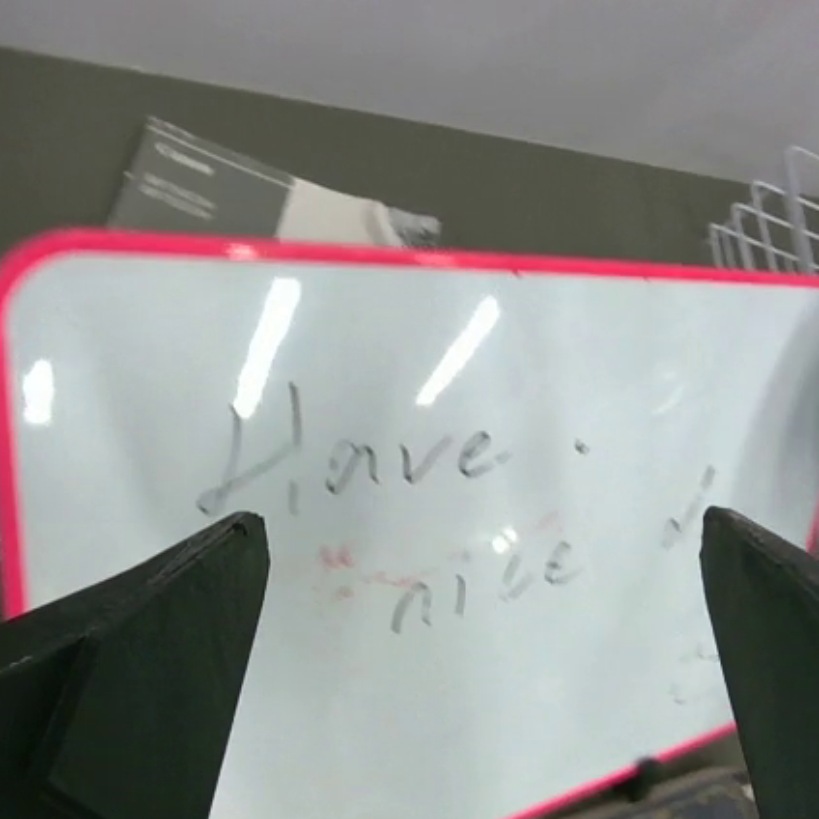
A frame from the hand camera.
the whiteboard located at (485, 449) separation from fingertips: 14.7 centimeters
